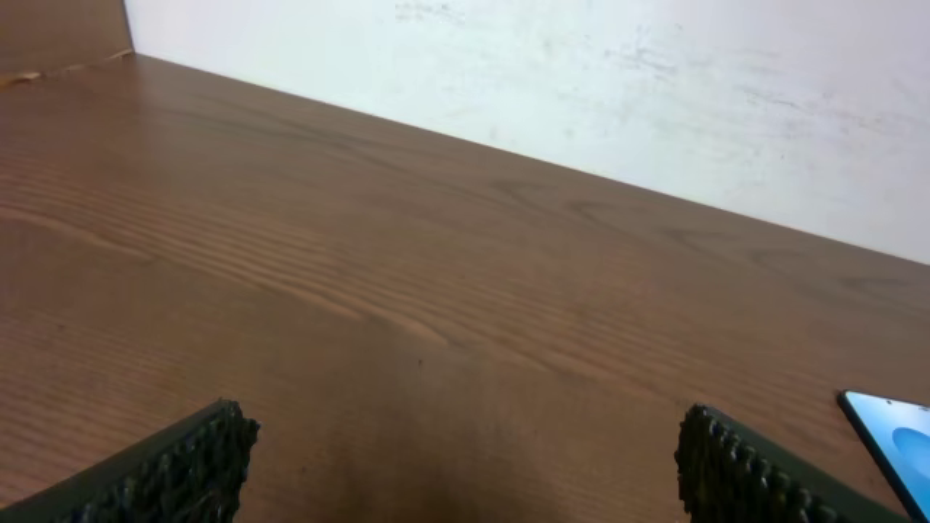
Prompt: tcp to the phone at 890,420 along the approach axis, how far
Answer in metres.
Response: About 0.183 m

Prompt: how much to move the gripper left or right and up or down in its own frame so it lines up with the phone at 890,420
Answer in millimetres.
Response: Right by 304 mm; down by 179 mm

